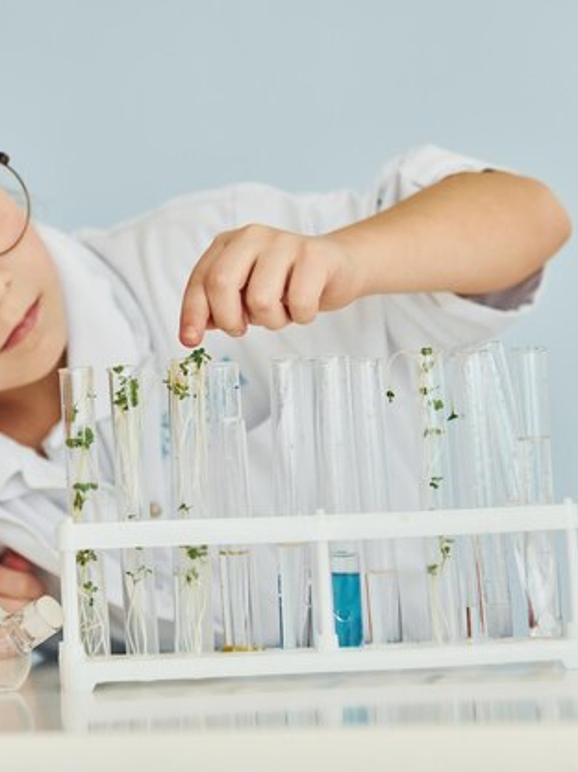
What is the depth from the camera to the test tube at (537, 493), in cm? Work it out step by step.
Edges: (528, 347), (546, 636)
Real size across the view ~ 18.5 cm
Size in pixels = sqrt((546 - 528)**2 + (636 - 347)**2) = 290 px
Focal length ~ 1420 px
Depth = focal length * real size / size in pixels = 1420 * 18.5 / 290 = 90.6 cm
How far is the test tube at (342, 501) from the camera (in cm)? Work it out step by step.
Edges: (329, 356), (348, 647)
Real size across the view ~ 18.6 cm
Size in pixels = sqrt((348 - 329)**2 + (647 - 356)**2) = 292 px
Depth = focal length * real size / size in pixels = 1420 * 18.6 / 292 = 90.5 cm
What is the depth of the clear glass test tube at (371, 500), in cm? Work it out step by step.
Edges: (366, 358), (382, 643)
Real size across the view ~ 18.3 cm
Size in pixels = sqrt((382 - 366)**2 + (643 - 358)**2) = 285 px
Depth = focal length * real size / size in pixels = 1420 * 18.3 / 285 = 91.2 cm
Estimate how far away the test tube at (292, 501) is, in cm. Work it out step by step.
Edges: (291, 356), (300, 647)
Real size across the view ~ 18.8 cm
Size in pixels = sqrt((300 - 291)**2 + (647 - 356)**2) = 291 px
Depth = focal length * real size / size in pixels = 1420 * 18.8 / 291 = 91.7 cm
